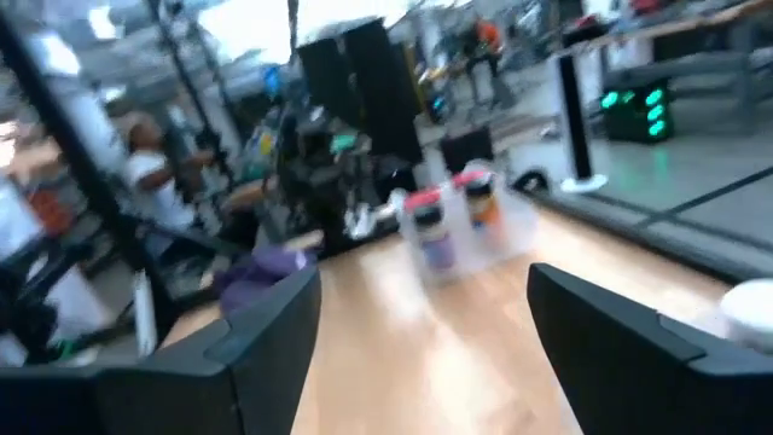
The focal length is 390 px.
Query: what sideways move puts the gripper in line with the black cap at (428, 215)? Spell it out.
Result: Right by forty-six millimetres.
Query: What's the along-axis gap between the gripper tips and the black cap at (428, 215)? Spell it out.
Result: Four hundred sixteen millimetres.
